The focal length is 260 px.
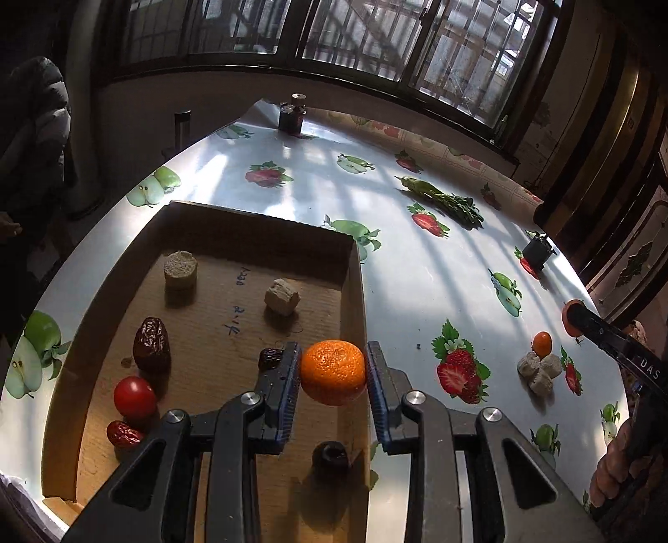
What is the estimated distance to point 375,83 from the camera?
39.86 inches

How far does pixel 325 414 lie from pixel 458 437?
0.12 m

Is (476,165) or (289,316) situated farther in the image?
(476,165)

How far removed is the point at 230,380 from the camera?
16.4 centimetres

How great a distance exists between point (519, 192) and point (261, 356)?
2.619 ft

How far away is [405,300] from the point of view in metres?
0.27

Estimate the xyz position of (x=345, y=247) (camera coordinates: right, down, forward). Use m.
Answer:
(0.013, -0.034, 0.253)

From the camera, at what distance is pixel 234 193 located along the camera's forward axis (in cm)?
31.4

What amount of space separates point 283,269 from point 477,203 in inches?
21.37

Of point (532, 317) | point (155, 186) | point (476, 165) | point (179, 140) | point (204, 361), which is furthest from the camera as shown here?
point (179, 140)

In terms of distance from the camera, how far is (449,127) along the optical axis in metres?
1.02

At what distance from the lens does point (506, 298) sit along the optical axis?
12.67 inches

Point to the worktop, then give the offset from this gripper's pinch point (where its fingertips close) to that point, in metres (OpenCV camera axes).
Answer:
(418, 272), offset (0.104, -0.046, 0.170)

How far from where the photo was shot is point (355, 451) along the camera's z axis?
0.438 feet

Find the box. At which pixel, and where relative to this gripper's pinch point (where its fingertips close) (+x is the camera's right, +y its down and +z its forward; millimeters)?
(351,293), offset (16, -25, 94)

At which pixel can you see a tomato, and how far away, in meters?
[135,397], 0.112 meters

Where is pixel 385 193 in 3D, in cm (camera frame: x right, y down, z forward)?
(9.0, -15.1, 41.8)

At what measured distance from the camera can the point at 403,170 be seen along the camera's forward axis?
0.53 metres

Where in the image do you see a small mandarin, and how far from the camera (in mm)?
(542,343), 252 mm

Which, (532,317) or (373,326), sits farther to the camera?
(532,317)

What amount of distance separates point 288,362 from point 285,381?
0.01 meters
